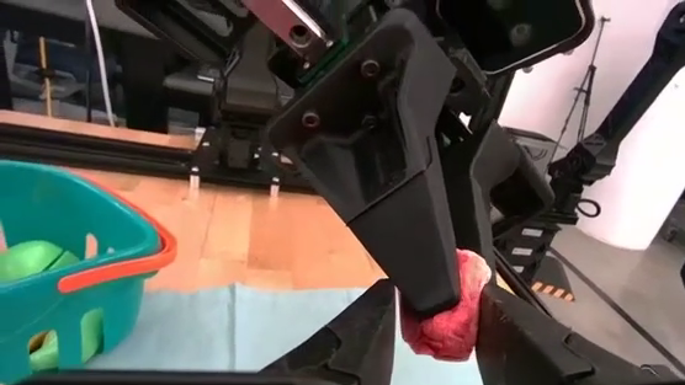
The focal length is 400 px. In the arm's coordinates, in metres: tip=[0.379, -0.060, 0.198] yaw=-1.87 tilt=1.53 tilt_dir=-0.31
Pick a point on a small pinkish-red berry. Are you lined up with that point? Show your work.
Small pinkish-red berry: at (441, 335)
Going straight down, the gripper lands at: (434, 294)
Error right in the picture ~ 0.003 m
Error up in the picture ~ -0.006 m
Picture right, in the arm's axes = (cos(yaw), sin(yaw)) = (cos(-1.87), sin(-1.87)) = (-0.295, -0.956)
Picture up, in the arm's axes = (-sin(yaw), cos(yaw)) = (0.956, -0.295)
Move = error right * picture right + error up * picture up = 0.003 * (-0.295, -0.956) + (-0.006) * (0.956, -0.295) = (-0.007, -0.001) m
Goal = tip + move = (0.379, -0.060) + (-0.007, -0.001) = (0.372, -0.061) m
Length of the move = sqrt((-0.007)**2 + (-0.001)**2) = 0.007 m
Lined up (within 0.02 m)? 0.007 < 0.02, so yes
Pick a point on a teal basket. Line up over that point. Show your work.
Teal basket: at (75, 266)
Going straight down, the gripper lands at: (434, 294)
Error right in the picture ~ -0.172 m
Error up in the picture ~ 0.097 m
Picture right, in the arm's axes = (cos(yaw), sin(yaw)) = (cos(-1.87), sin(-1.87)) = (-0.295, -0.956)
Picture up, in the arm's axes = (-sin(yaw), cos(yaw)) = (0.956, -0.295)
Move = error right * picture right + error up * picture up = -0.172 * (-0.295, -0.956) + 0.097 * (0.956, -0.295) = (0.143, 0.136) m
Goal = tip + move = (0.379, -0.060) + (0.143, 0.136) = (0.522, 0.076) m
Length of the move = sqrt(0.143**2 + 0.136**2) = 0.197 m
Lined up to begin with (within 0.02 m)? 0.197 >= 0.02, so no
